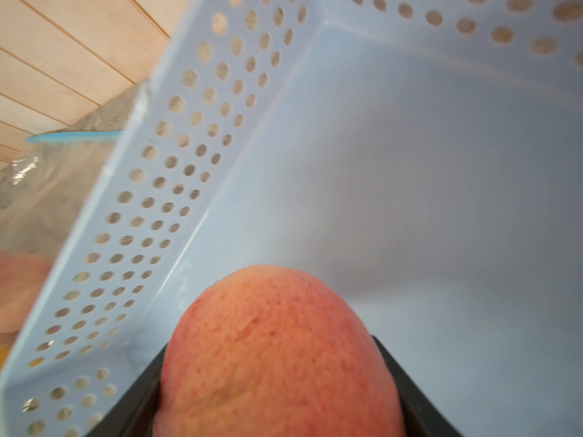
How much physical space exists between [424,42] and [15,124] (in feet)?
1.53

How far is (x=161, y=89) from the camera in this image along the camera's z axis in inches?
4.43

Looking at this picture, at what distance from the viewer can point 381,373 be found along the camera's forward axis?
0.229ft

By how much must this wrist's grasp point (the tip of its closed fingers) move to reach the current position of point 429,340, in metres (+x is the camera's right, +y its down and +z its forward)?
(0.076, 0.006, 0.033)

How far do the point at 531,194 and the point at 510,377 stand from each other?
0.07m

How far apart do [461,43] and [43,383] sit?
32.1 centimetres

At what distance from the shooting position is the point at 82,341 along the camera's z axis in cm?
16.7

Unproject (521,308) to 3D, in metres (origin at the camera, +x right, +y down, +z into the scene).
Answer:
(0.098, 0.036, 0.117)

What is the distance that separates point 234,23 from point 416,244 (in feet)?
0.46

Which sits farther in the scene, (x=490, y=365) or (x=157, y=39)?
(x=157, y=39)

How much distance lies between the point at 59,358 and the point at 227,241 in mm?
145

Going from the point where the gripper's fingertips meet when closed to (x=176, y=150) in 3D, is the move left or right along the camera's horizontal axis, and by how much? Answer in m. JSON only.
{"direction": "left", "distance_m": 0.058}

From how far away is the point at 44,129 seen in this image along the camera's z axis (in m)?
0.31

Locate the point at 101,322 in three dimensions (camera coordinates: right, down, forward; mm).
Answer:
(-144, 74, 171)

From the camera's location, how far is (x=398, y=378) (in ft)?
0.25

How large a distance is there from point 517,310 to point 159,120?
18.6 centimetres

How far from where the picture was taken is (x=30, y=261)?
0.831ft

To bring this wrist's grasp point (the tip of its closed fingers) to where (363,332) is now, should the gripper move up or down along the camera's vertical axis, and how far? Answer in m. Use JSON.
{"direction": "up", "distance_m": 0.018}

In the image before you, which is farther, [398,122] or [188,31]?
[398,122]

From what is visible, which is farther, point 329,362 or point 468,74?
point 468,74

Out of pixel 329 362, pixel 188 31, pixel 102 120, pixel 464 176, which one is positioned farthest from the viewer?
pixel 102 120

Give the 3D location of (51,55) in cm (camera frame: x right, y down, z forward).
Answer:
(-24.0, -15.2, 21.7)

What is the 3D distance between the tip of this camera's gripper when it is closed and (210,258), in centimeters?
10.6

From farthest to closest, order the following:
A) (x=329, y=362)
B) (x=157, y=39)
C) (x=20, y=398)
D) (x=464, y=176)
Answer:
(x=157, y=39), (x=20, y=398), (x=464, y=176), (x=329, y=362)

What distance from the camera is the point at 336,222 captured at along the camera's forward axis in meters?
0.15

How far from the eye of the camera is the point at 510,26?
105mm

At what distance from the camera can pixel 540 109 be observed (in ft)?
0.39
